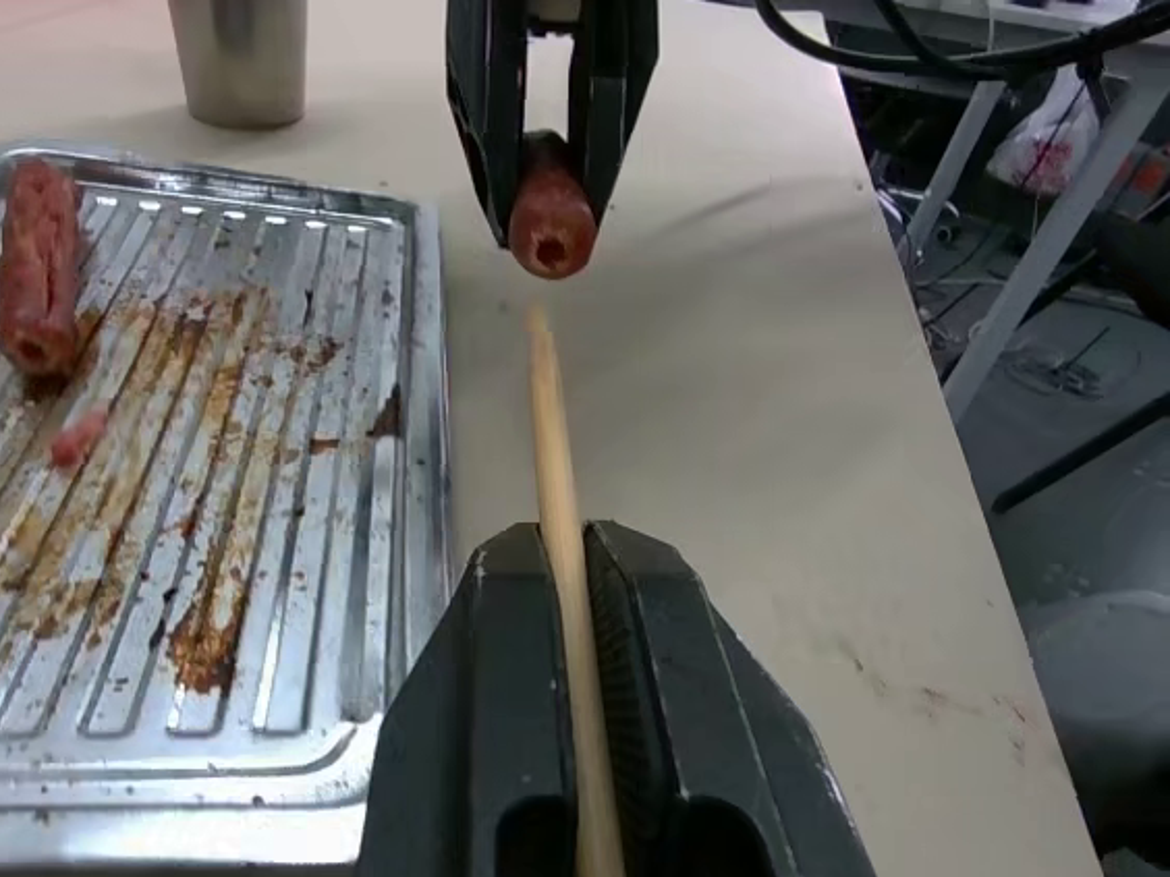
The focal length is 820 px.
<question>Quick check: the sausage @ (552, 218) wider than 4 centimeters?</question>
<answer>no</answer>
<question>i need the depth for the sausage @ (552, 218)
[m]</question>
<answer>0.152 meters</answer>
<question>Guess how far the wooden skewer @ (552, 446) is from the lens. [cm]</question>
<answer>12.9 centimeters</answer>
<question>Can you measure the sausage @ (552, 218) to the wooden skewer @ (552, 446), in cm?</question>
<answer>5.0 centimeters</answer>
